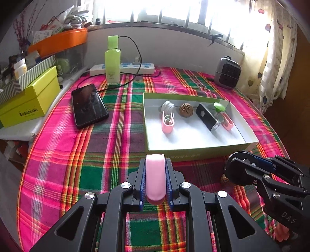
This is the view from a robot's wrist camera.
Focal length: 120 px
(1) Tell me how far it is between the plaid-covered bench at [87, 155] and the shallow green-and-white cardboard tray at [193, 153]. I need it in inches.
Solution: It's about 6.6 in.
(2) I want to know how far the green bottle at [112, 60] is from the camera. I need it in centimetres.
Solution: It's roughly 27.7 cm from the lens.
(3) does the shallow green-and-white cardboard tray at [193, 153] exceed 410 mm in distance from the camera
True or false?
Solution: False.
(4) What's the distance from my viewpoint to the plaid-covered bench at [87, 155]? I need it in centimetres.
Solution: 17.2 cm or so.
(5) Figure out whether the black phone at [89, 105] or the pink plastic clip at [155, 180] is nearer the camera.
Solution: The pink plastic clip is closer to the camera.
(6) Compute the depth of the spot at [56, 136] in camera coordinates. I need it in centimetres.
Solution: The spot at [56, 136] sits about 18.5 cm away.
